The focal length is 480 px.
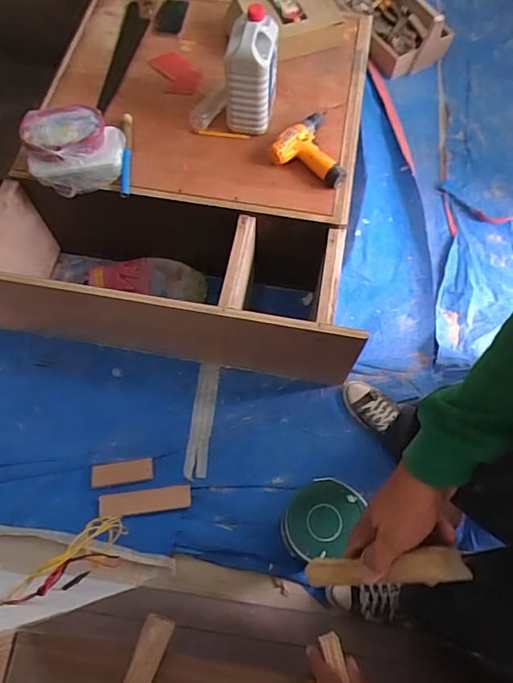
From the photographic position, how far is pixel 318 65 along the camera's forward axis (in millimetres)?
1396

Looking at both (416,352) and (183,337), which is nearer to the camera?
(183,337)

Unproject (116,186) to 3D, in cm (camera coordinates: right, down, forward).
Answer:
(-34.0, -37.8, 117.9)

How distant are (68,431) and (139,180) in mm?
668

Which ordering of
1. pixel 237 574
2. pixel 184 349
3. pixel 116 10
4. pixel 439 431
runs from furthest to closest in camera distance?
pixel 116 10 → pixel 184 349 → pixel 237 574 → pixel 439 431

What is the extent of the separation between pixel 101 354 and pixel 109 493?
0.377m

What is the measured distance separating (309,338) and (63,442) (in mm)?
692

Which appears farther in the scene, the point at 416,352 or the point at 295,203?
the point at 416,352

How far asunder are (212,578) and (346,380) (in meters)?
0.605

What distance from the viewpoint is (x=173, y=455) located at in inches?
48.88

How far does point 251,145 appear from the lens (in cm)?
123.3

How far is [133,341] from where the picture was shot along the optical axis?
129.4 centimetres

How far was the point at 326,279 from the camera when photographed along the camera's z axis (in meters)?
1.115

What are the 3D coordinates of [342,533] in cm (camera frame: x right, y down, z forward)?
(18.1, 40.2, 101.3)

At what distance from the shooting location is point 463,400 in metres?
0.418

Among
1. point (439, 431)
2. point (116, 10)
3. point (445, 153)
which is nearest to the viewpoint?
point (439, 431)

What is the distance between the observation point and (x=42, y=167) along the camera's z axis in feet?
3.644

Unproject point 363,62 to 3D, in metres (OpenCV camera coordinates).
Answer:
(0.302, -0.785, 1.357)

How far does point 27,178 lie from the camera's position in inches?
46.83

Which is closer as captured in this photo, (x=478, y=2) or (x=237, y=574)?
(x=237, y=574)

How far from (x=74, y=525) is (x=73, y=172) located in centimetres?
83.5

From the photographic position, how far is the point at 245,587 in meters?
1.137

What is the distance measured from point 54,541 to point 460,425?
1052 millimetres
